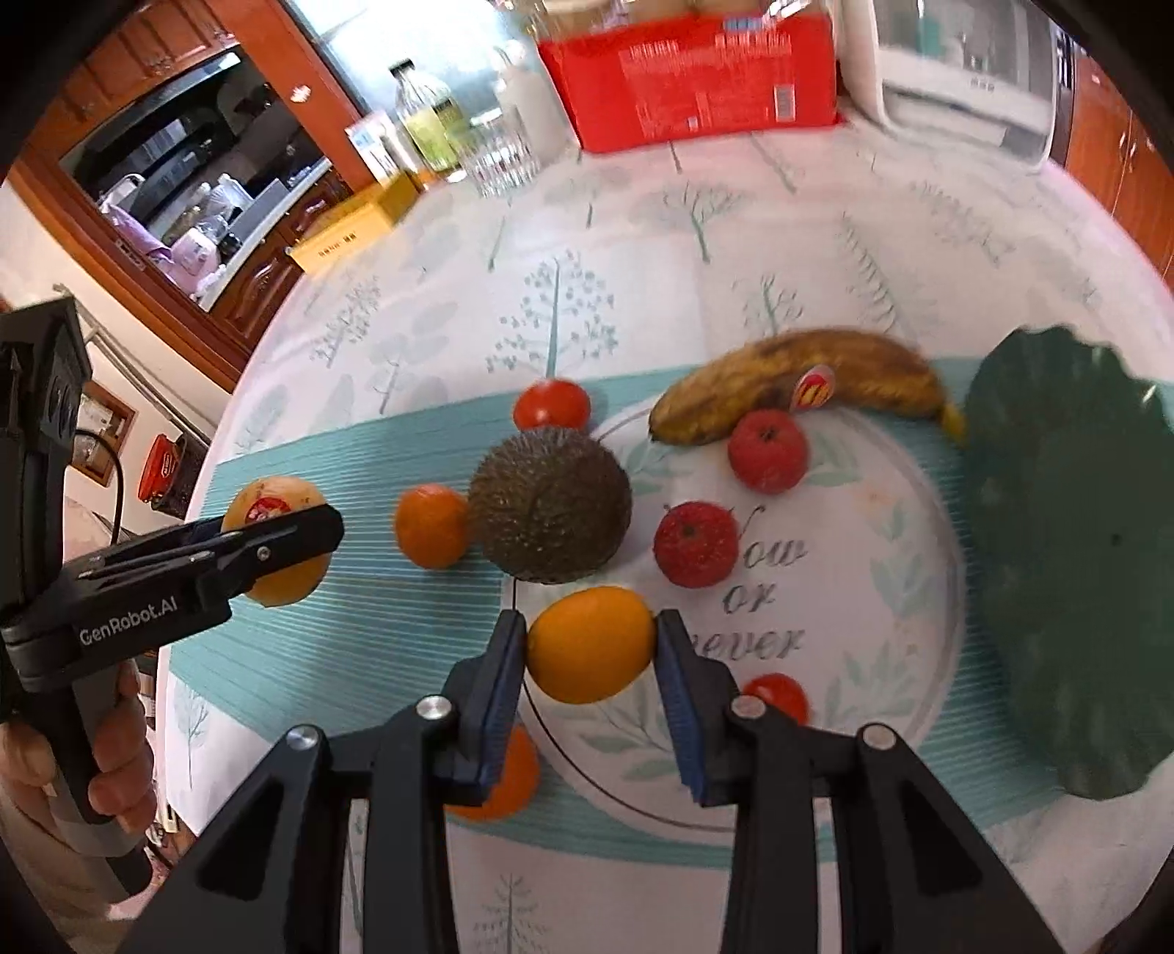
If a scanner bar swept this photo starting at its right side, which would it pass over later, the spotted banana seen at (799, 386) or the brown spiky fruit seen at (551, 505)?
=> The brown spiky fruit.
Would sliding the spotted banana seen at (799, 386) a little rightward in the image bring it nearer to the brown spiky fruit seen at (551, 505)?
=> No.
